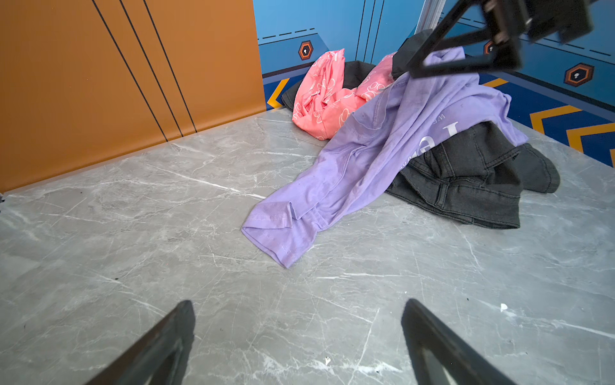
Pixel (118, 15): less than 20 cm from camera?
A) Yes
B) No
B)
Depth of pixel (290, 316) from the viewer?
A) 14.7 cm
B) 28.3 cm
B)
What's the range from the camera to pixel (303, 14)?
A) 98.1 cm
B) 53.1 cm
B)
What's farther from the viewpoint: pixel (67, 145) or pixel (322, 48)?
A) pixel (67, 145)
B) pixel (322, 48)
B)
